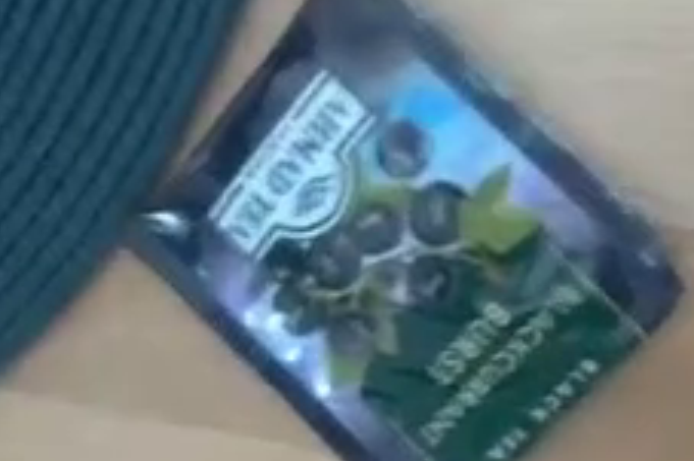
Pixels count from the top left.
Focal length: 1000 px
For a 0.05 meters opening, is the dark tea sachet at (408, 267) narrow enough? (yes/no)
no

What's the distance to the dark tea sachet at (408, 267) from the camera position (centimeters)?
15.9 centimeters, roughly.

